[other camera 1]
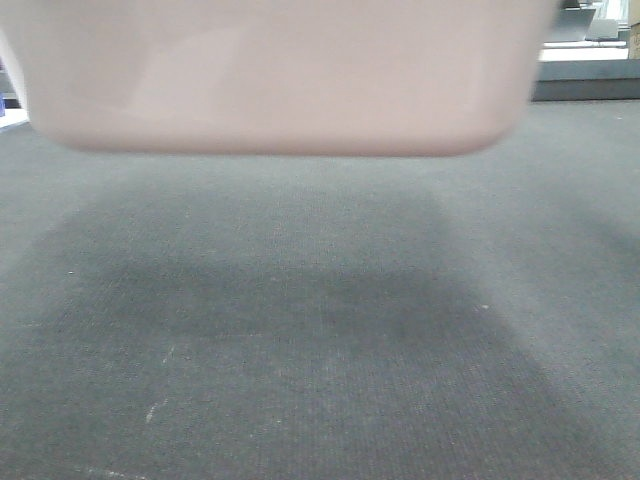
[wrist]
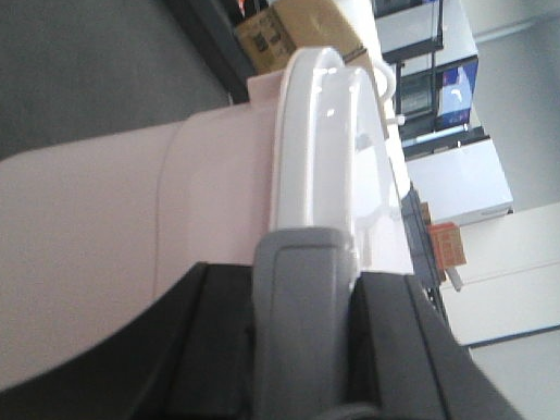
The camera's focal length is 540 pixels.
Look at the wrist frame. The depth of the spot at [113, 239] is sixteen centimetres.
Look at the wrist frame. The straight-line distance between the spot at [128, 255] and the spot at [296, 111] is seven centimetres.
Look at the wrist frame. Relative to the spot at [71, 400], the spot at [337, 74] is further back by nine centimetres.
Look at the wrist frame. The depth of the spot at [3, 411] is six centimetres.
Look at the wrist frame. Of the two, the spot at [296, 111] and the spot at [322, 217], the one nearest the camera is the spot at [322, 217].
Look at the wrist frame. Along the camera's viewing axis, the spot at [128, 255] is sixteen centimetres out.
